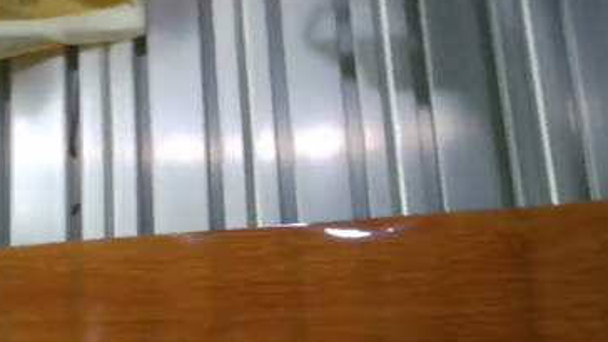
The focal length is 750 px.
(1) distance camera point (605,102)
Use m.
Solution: About 0.426 m
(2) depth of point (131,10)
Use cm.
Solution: About 42.5 cm
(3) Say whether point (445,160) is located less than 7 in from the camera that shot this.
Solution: Nope
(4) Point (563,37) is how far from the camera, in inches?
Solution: About 17.2 in
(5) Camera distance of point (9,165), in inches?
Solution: About 16.7 in
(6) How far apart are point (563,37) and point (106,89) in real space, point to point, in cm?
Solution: About 26.2 cm
